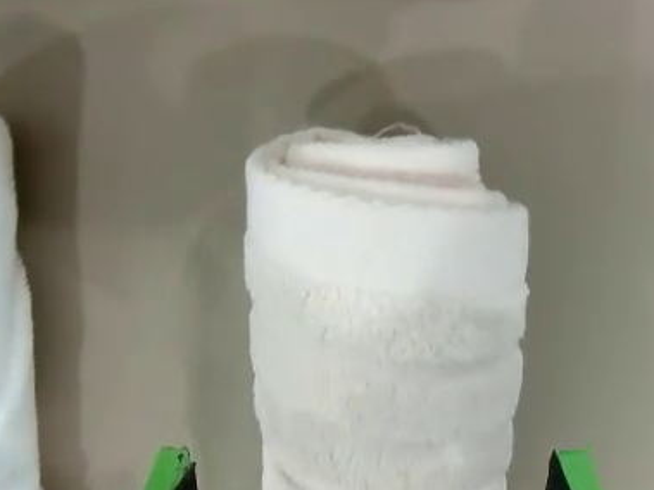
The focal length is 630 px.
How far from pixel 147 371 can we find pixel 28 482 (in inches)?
2.49

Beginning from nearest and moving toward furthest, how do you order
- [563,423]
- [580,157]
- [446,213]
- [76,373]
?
[446,213]
[580,157]
[563,423]
[76,373]

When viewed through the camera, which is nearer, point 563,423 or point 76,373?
point 563,423

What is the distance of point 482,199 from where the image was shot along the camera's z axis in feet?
0.44

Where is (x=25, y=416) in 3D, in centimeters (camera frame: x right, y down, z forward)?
(-10.7, 5.8, 19.9)

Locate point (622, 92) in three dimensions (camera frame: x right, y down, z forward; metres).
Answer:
(0.089, -0.048, 0.174)

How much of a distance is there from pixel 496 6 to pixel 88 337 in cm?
18.0

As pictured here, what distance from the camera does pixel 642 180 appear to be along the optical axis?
0.18m

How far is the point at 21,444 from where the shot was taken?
0.647 ft

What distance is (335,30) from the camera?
0.18 metres

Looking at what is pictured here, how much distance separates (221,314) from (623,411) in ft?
0.47

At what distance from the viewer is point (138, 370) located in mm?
221

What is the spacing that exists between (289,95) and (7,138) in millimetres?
95

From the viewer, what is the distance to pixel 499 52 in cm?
17.8

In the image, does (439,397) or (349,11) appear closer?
(439,397)

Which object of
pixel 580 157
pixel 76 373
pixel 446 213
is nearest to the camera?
pixel 446 213

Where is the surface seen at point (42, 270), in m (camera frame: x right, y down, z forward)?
(-0.106, 0.008, 0.218)

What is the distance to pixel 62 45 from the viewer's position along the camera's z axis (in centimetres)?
19.8

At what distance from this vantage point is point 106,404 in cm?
22.7

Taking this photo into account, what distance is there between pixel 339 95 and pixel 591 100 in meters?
0.08

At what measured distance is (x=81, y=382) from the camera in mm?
227

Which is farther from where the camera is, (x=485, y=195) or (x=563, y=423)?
(x=563, y=423)

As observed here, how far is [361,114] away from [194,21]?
0.203ft
